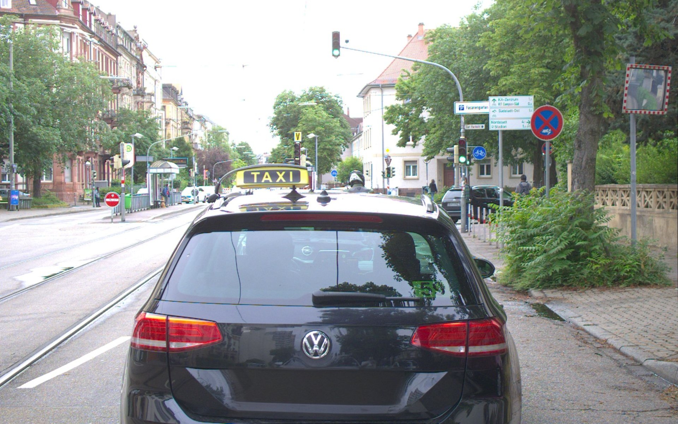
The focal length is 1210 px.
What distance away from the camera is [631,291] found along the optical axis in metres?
17.3

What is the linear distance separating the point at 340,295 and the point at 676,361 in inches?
260

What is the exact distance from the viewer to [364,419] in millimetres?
4692

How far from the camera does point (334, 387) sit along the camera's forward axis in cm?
457

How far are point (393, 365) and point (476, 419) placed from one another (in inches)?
15.2

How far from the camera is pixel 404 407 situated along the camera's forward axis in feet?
15.7

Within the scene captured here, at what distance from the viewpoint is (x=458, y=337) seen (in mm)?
4768

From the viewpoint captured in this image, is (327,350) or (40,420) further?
(40,420)

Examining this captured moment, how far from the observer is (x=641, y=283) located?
1759cm

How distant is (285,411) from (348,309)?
1.52ft

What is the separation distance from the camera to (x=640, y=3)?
21602 mm

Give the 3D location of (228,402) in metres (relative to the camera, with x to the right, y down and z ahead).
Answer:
(-0.43, 0.76, 4.75)

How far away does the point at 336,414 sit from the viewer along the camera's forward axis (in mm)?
4722

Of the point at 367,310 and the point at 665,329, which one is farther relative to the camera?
the point at 665,329

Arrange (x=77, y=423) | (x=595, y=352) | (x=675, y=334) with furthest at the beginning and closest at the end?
(x=675, y=334) > (x=595, y=352) > (x=77, y=423)

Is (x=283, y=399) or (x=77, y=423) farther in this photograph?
(x=77, y=423)

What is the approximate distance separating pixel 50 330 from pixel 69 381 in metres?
3.55

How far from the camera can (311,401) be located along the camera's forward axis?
470cm

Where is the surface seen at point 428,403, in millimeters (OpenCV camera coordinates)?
(353, 747, 4647)

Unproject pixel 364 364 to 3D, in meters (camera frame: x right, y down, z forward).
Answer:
(0.11, 0.60, 4.69)

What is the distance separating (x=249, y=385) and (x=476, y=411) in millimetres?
924

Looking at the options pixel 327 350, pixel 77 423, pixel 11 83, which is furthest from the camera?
pixel 11 83

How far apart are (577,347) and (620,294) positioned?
5505 mm
